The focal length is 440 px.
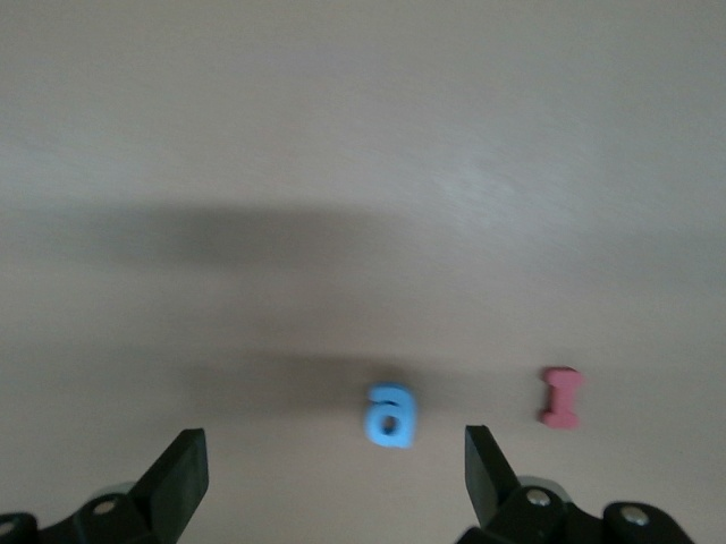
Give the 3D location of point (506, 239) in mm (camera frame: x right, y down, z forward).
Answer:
(73, -18, 226)

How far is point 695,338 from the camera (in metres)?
0.232

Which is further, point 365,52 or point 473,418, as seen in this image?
point 473,418

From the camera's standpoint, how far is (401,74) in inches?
8.47

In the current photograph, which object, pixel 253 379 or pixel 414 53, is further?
pixel 253 379

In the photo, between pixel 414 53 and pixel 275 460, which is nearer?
pixel 414 53

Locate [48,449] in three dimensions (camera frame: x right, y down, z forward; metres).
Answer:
(-0.176, 0.097, 0.241)

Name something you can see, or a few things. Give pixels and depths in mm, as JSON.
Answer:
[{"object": "small dark red letter", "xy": [560, 398], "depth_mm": 233}]

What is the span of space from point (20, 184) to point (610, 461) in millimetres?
347

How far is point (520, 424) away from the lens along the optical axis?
23.9cm

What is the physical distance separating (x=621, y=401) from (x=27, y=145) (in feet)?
1.109

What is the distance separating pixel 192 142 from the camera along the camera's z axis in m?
0.220

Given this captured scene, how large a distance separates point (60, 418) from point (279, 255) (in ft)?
0.500

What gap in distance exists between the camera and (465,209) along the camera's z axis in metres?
0.224

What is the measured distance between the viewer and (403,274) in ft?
0.749

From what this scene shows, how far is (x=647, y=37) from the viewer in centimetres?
21.2

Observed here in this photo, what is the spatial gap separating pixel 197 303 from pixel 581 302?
0.662 ft

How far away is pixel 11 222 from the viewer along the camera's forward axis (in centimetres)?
22.4
